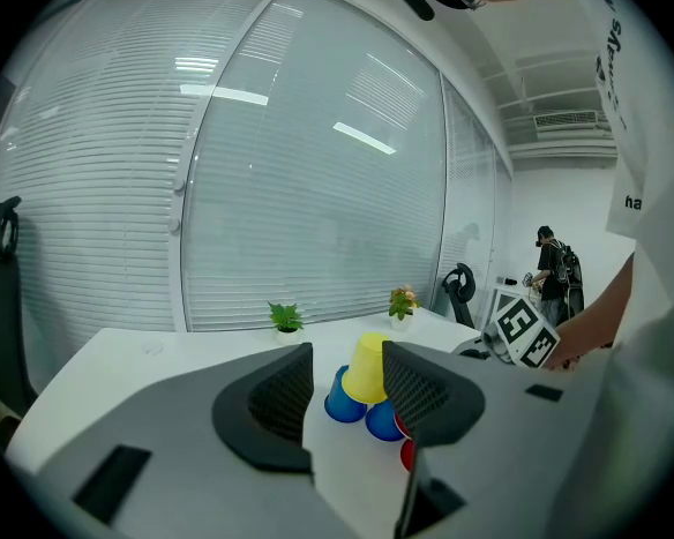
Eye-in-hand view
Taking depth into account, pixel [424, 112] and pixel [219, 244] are 1070 millimetres apart.
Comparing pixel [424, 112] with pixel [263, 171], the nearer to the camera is pixel [263, 171].
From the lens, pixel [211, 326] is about 420 millimetres away.
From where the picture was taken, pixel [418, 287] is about 809 millimetres away.
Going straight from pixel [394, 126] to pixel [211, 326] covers 968 millimetres.
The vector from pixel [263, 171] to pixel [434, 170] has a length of 787 millimetres.
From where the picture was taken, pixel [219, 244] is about 402 millimetres away.
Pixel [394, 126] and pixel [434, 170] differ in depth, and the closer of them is pixel [394, 126].
